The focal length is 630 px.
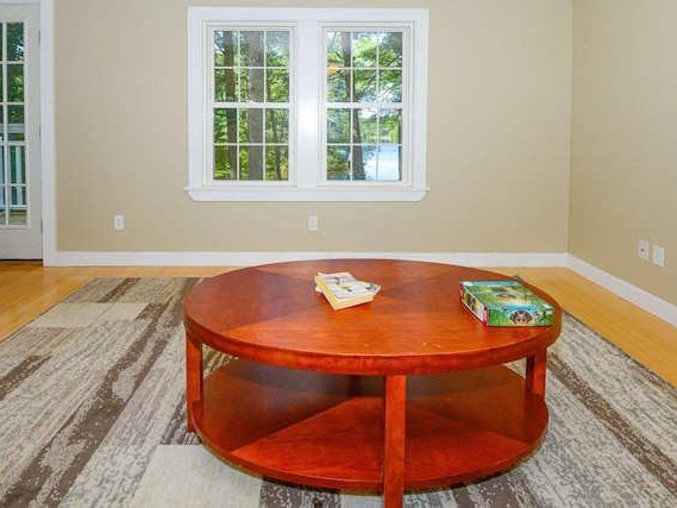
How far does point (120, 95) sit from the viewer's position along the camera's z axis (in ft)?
16.2

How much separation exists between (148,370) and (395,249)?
290 centimetres

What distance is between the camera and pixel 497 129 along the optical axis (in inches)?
196

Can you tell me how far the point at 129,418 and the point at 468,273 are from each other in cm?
131

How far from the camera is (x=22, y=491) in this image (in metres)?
1.60

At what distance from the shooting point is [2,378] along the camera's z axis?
2410 mm

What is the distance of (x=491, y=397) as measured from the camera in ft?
6.22

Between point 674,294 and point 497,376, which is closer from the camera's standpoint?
point 497,376

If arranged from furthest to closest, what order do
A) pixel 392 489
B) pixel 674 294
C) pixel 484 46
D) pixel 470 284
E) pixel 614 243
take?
pixel 484 46
pixel 614 243
pixel 674 294
pixel 470 284
pixel 392 489

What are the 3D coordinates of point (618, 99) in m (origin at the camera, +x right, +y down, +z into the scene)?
(1.83, -1.01, 4.08)

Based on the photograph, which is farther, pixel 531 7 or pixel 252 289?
pixel 531 7

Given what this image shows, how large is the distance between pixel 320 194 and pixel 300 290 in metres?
3.00

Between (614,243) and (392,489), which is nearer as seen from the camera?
(392,489)

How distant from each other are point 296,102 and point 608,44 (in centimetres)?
231

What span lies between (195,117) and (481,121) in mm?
2264

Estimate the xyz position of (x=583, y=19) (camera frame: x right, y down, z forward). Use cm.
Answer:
(183, -175, 465)

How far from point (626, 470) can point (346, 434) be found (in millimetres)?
785

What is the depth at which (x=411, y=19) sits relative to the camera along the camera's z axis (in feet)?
16.0

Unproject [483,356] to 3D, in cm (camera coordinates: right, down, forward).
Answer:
(34, 24, 146)

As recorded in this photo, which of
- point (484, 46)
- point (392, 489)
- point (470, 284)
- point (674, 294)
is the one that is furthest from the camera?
point (484, 46)

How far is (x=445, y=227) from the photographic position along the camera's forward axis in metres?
5.07

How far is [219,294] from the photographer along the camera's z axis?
2002 mm

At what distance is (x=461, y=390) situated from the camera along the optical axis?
1.94 metres
